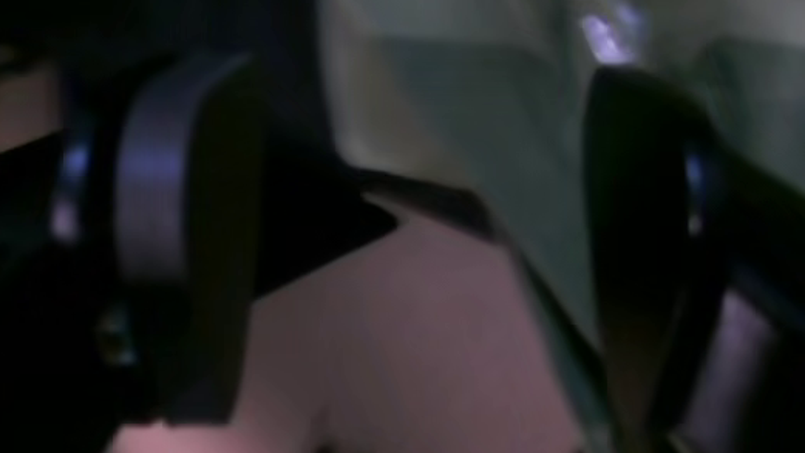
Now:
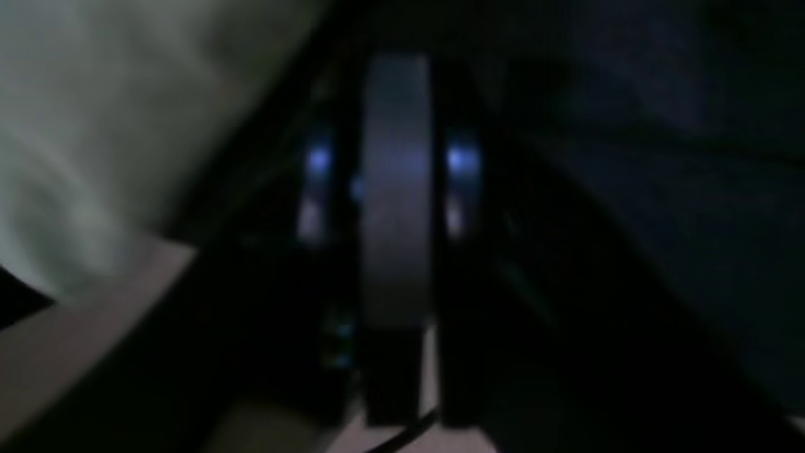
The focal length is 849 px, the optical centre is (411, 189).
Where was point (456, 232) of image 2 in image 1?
on the gripper
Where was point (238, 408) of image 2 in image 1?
on the gripper
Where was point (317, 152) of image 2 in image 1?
on the gripper
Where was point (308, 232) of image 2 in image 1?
on the gripper
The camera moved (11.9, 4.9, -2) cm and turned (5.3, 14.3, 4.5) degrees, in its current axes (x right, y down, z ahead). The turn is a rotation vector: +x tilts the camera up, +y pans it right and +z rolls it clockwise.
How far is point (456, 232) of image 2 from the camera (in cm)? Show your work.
Same point in image 1: it moves with the camera, so can't triangulate
Depth ≈ 8.3 cm
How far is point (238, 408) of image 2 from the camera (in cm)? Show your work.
Same point in image 1: it moves with the camera, so can't triangulate
Depth ≈ 6.7 cm
